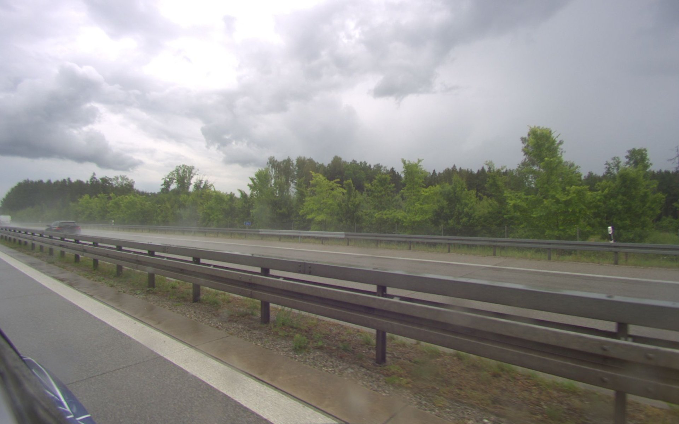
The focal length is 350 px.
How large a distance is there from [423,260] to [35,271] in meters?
12.2

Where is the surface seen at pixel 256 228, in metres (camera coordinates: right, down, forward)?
(-6.95, 1.56, 31.43)

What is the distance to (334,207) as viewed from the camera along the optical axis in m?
25.5

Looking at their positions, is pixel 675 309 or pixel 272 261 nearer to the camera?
pixel 675 309

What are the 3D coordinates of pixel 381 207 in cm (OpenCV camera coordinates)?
(305, -19, 2276)

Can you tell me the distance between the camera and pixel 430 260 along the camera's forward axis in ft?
44.9

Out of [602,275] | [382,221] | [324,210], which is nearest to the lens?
[602,275]

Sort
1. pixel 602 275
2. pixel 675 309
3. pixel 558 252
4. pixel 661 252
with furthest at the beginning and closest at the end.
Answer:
pixel 558 252 → pixel 661 252 → pixel 602 275 → pixel 675 309

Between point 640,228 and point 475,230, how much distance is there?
6.84 meters

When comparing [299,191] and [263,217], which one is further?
[263,217]

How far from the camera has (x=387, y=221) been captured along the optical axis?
21.8 metres

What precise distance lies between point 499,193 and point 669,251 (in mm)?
7686

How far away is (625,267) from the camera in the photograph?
11.6 meters

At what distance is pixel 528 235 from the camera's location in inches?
665

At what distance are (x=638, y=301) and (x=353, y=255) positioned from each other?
13.4 metres

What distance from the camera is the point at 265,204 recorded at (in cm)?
3004

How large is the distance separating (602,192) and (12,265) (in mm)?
21807

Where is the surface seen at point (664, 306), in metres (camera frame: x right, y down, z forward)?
(2.10, 0.59, 2.24)

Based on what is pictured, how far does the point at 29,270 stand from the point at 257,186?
2179cm

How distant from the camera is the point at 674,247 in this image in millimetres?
11118

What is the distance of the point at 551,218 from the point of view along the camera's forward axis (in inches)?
645

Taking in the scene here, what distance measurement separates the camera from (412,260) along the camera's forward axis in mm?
13668

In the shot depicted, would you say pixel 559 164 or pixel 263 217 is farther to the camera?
pixel 263 217
